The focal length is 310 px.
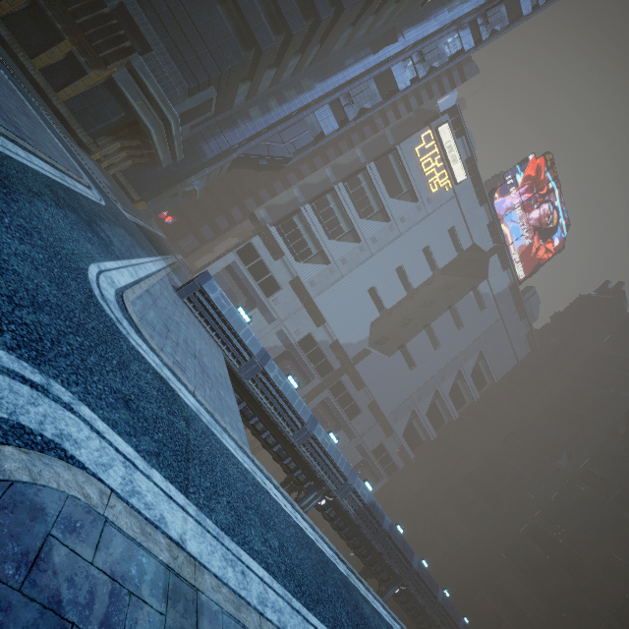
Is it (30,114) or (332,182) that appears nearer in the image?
(30,114)

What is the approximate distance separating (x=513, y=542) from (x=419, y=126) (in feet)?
213

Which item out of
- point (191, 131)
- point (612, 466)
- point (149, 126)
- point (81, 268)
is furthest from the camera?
point (612, 466)

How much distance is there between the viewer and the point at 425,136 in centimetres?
4875

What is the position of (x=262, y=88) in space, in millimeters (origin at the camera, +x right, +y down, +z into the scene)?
(-5171, -22603, 31516)

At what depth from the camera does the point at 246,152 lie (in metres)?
35.7

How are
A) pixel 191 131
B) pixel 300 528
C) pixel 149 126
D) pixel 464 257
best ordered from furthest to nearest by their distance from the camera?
pixel 464 257 → pixel 191 131 → pixel 149 126 → pixel 300 528

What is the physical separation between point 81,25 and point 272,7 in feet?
44.3

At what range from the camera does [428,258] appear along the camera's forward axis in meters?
53.5

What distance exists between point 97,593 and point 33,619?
0.50 meters

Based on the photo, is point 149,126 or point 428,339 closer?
point 149,126

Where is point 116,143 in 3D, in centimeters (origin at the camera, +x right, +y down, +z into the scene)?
(-1448, -1247, 2300)

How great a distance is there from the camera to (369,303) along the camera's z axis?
1993 inches

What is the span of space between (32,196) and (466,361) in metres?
65.2

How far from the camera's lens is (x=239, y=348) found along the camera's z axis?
18281 millimetres

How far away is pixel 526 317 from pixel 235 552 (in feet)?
244

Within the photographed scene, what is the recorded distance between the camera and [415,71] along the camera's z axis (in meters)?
41.2

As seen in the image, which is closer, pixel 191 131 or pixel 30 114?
pixel 30 114

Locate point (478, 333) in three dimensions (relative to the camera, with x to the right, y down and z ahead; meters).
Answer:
(31.32, 3.67, 60.19)

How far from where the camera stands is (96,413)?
11.9ft

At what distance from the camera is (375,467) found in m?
57.5

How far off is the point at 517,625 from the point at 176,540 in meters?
60.1

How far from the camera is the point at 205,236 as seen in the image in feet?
176
